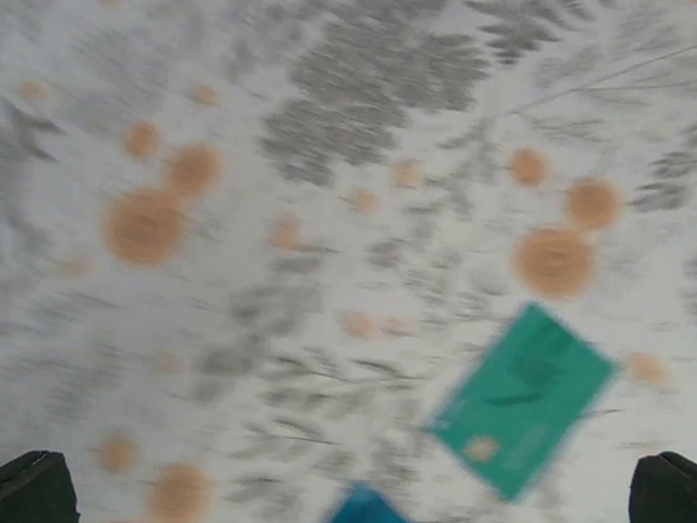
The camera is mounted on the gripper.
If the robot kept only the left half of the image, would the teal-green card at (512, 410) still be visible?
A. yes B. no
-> B
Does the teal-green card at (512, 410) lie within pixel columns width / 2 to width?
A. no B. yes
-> B
